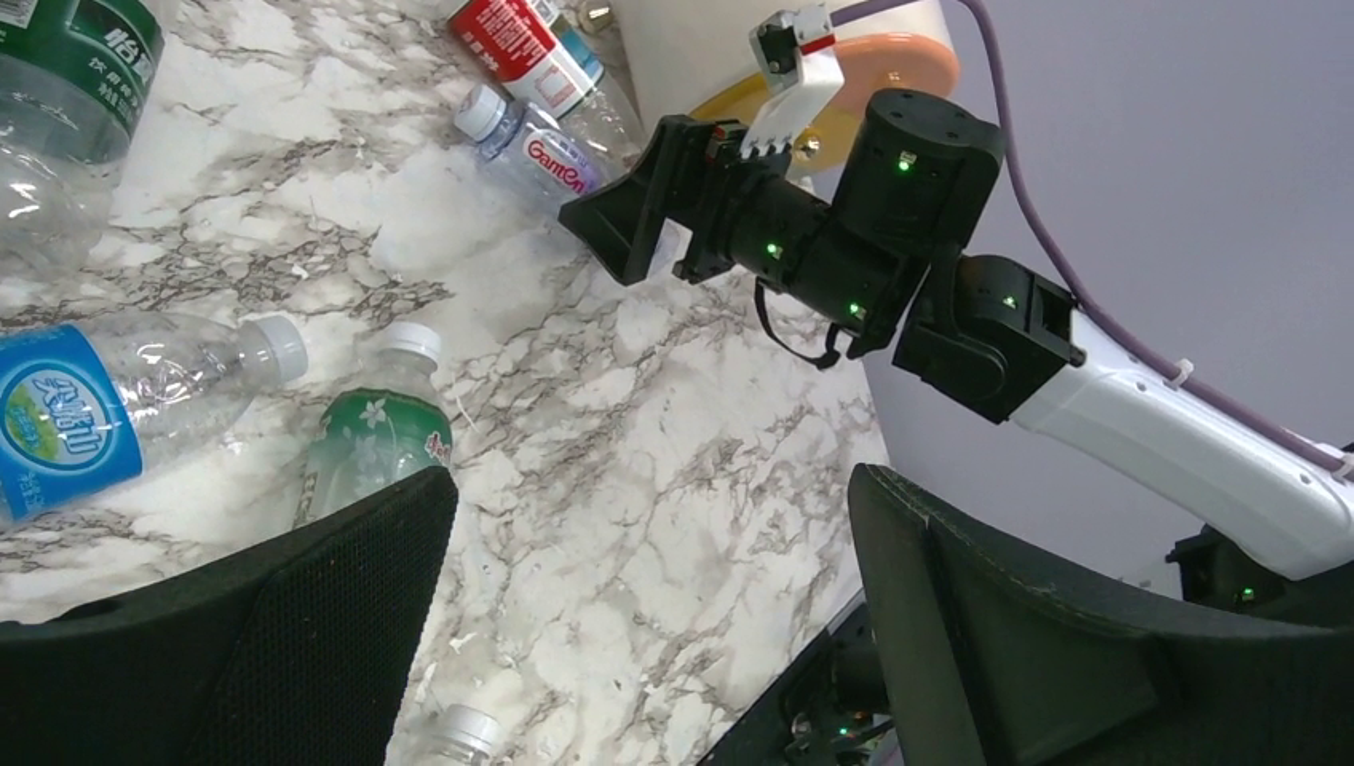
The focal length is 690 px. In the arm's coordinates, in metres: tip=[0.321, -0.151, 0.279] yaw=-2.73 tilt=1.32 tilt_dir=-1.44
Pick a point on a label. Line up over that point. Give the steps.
Label: pixel (67, 446)
Where the gripper would land: (233, 554)
Offset right in the image ≈ -0.074 m
Offset up in the image ≈ 0.029 m
Image right, in the arm's axes = (cos(yaw), sin(yaw)) = (cos(-2.73), sin(-2.73)) = (-0.916, -0.400)
Image up, in the arm's axes = (-sin(yaw), cos(yaw)) = (0.400, -0.916)
Move = offset right × image right + offset up × image up = -0.074 × (-0.916, -0.400) + 0.029 × (0.400, -0.916) = (0.079, 0.003) m
New position = tip + move = (0.321, -0.151) + (0.079, 0.003) = (0.400, -0.148) m
Length of the move = √(0.079² + 0.003²) = 0.079 m
Lined up before moving (within 0.02 m)? 0.079 ≥ 0.02, so no
